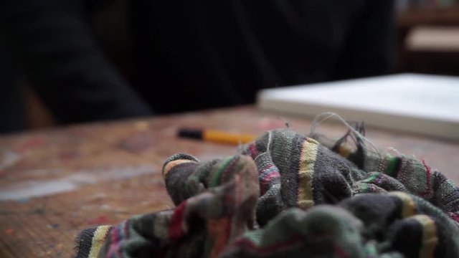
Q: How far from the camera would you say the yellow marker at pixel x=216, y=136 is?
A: 893 millimetres
